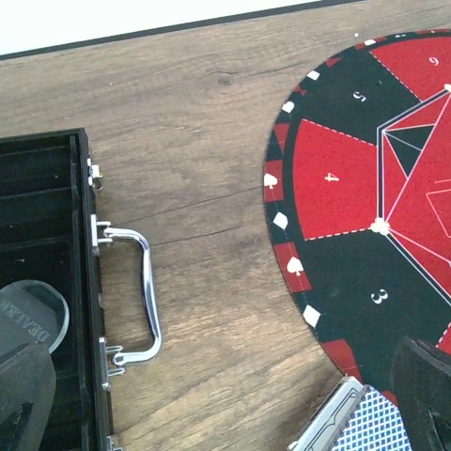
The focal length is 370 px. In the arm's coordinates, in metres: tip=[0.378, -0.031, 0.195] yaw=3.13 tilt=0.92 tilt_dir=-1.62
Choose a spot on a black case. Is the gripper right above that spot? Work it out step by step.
Black case: at (20, 192)
Going straight down, the gripper lands at: (211, 399)
Offset right in the image ≈ -0.167 m
Offset up in the image ≈ 0.162 m
Image right, in the arm's axes = (cos(yaw), sin(yaw)) = (cos(3.13), sin(3.13)) = (-1.000, 0.012)
Image up, in the arm's axes = (-sin(yaw), cos(yaw)) = (-0.012, -1.000)
Move = offset right × image right + offset up × image up = -0.167 × (-1.000, 0.012) + 0.162 × (-0.012, -1.000) = (0.165, -0.164) m
Goal = tip + move = (0.378, -0.031) + (0.165, -0.164) = (0.543, -0.195) m
Distance to move = √(0.165² + (-0.164)²) = 0.233 m
Lined up (within 0.02 m)? 0.233 ≥ 0.02, so no
